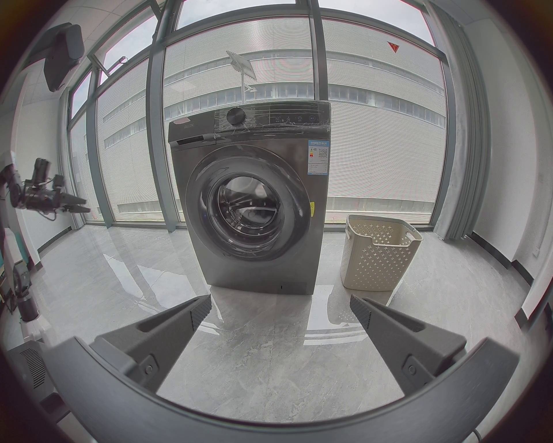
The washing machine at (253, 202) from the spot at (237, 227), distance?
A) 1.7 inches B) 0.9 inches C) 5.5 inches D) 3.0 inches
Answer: C
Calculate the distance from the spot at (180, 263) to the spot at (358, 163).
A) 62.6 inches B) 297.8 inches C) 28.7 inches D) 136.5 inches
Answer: A
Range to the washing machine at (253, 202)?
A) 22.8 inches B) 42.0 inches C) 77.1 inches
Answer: A
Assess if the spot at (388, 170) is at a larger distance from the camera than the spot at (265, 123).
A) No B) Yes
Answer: B
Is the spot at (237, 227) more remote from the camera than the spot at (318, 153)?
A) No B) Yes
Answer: B
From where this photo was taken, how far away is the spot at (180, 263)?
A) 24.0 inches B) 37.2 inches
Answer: B
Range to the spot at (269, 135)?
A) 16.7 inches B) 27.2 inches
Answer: A
